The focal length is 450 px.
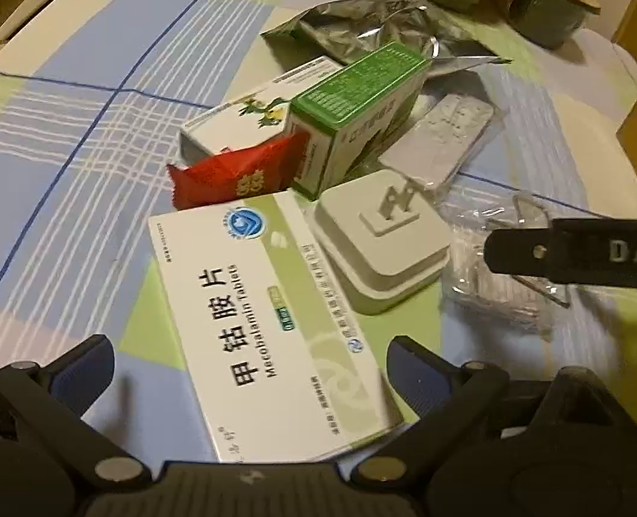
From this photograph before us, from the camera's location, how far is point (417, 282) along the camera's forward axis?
0.211m

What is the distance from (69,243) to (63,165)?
0.186 ft

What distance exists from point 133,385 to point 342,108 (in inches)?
6.29

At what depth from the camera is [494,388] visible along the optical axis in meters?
0.090

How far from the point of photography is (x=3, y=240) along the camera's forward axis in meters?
0.188

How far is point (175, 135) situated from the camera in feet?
0.828

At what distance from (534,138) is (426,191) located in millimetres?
166

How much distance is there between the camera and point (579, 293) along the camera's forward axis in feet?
0.837

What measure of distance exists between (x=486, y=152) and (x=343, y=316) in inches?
7.79

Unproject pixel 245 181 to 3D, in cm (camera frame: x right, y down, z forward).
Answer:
(-3.3, -3.5, 20.1)

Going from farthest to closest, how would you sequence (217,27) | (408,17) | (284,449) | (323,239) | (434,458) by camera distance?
(217,27)
(408,17)
(323,239)
(284,449)
(434,458)

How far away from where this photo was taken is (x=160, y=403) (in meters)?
0.168

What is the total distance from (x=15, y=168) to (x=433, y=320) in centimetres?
24.5

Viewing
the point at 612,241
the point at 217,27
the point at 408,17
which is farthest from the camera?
the point at 217,27

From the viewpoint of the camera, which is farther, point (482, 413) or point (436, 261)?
point (436, 261)

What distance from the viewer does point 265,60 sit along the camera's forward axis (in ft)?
1.032

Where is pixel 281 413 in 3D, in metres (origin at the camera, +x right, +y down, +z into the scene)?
(-0.012, 0.057, 0.160)

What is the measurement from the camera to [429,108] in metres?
0.322

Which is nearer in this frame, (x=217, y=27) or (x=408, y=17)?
(x=408, y=17)

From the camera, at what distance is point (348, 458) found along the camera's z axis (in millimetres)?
169

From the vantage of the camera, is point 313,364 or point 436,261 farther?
point 436,261

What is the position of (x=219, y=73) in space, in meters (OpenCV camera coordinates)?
(-0.067, -0.131, 0.295)

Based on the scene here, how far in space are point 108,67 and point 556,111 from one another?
15.64 inches
